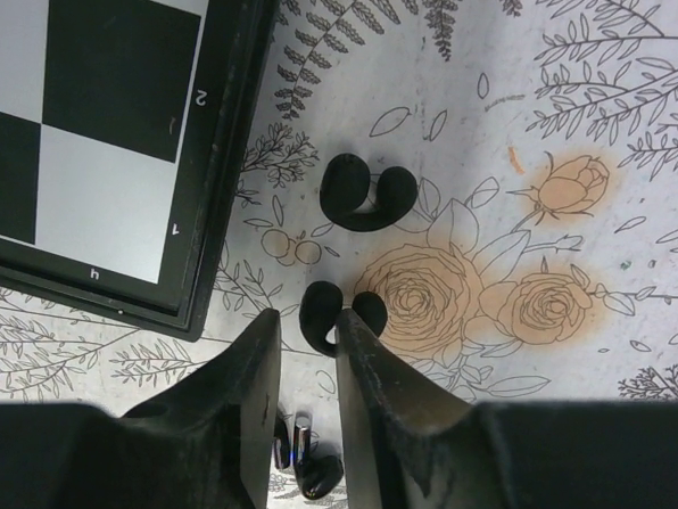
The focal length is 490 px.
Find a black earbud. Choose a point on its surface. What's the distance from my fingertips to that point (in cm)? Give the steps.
Where the fingertips would meet: pixel (306, 319), depth ≈ 14.9 cm
Black earbud: pixel (346, 179), depth ≈ 13.2 cm
Forward = object depth − fingertip depth = 13.2 − 14.9 = -1.7 cm
Right of the fingertips ≈ 1.1 cm
Down from the fingertips ≈ -3.9 cm
Distance = √(forward² + right² + down²) = √((-1.7)² + 1.1² + (-3.9)²) = 4.4 cm
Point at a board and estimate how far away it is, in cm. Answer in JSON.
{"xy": [38, 101], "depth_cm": 12.1}
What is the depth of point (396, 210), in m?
0.139
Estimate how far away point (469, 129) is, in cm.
13.6
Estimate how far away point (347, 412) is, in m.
0.107
